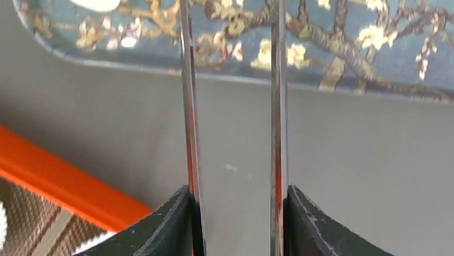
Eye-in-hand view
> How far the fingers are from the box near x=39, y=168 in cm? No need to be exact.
approx. 16 cm
